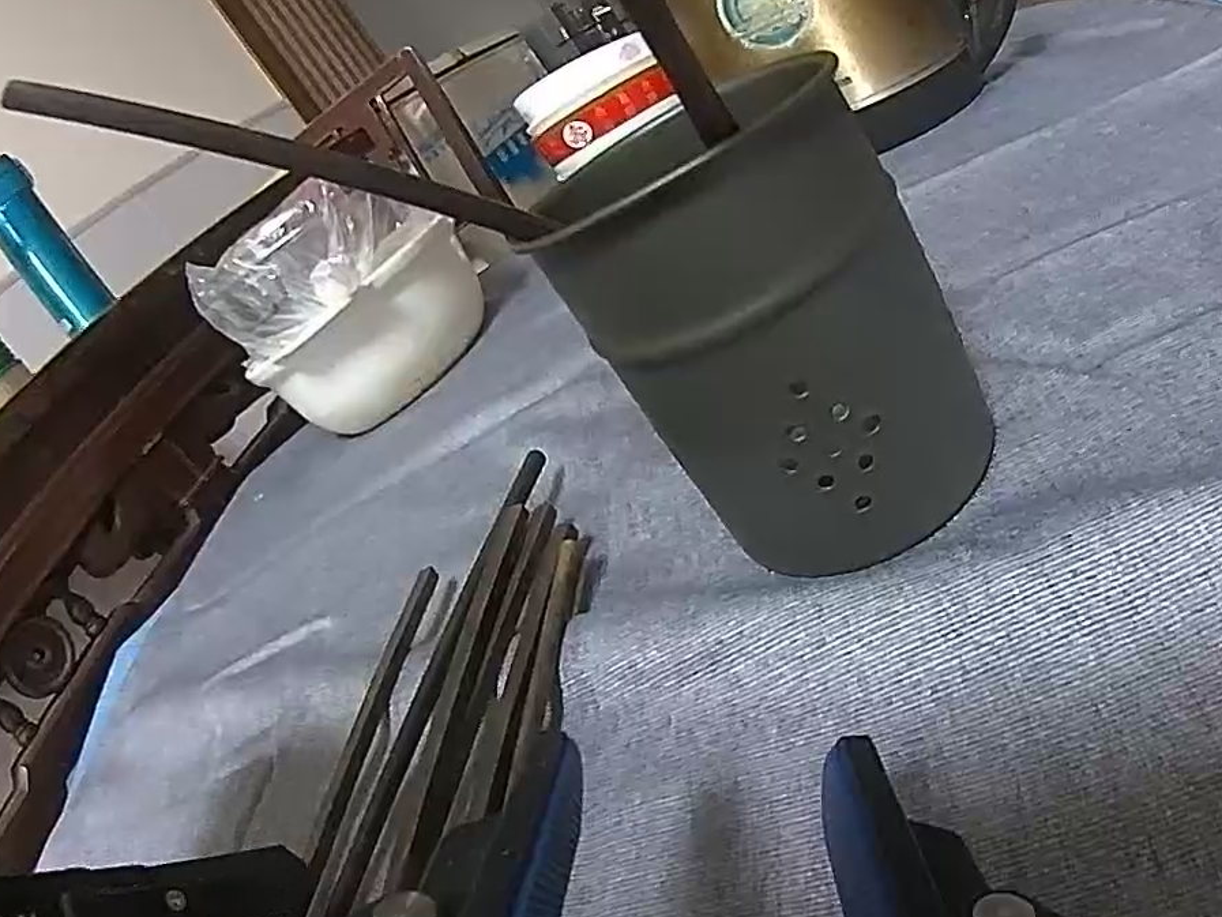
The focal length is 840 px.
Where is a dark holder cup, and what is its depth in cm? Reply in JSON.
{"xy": [758, 289], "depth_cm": 15.0}
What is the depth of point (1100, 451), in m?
0.177
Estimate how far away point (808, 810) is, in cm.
15.3
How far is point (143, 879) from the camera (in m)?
0.148
